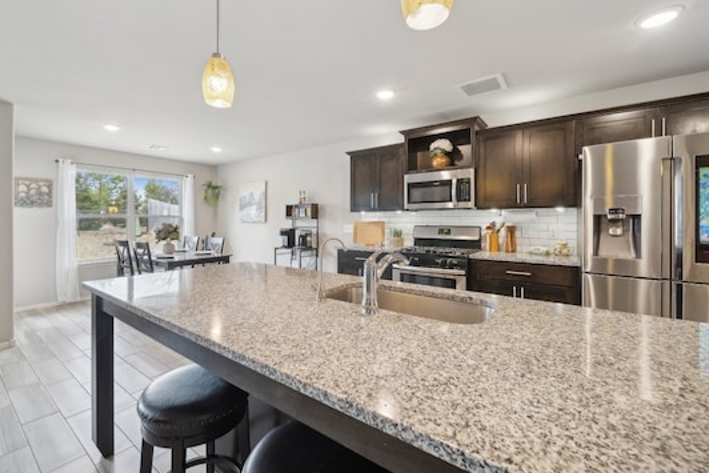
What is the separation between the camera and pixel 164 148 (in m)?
4.96

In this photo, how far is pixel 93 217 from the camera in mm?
4904

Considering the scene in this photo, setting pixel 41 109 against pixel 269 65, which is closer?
pixel 269 65

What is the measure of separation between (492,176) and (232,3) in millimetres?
2743

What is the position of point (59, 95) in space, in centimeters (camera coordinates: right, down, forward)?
(-273, -130, 277)

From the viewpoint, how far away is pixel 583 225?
2.69m

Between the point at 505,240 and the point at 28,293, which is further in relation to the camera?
the point at 28,293

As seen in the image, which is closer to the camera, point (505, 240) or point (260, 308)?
point (260, 308)

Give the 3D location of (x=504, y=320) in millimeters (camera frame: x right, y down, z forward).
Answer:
(511, 287, 1200)

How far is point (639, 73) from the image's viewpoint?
2725 mm

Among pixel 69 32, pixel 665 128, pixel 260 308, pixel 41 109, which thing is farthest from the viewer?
pixel 41 109

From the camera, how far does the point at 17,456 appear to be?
1664mm

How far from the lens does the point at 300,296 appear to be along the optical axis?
1505 mm

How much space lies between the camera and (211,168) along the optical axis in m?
6.56

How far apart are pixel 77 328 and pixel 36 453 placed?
2.36m

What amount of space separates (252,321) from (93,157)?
5.48 metres

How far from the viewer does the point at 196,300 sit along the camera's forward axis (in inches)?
54.4

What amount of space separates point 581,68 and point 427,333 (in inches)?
105

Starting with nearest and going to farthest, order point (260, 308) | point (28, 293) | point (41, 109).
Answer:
point (260, 308) → point (41, 109) → point (28, 293)

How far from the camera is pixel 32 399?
2163mm

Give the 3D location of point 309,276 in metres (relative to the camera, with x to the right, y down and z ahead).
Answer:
(-0.28, 0.24, 1.99)

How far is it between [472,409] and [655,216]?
2569 mm

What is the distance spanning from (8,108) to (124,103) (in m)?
1.08
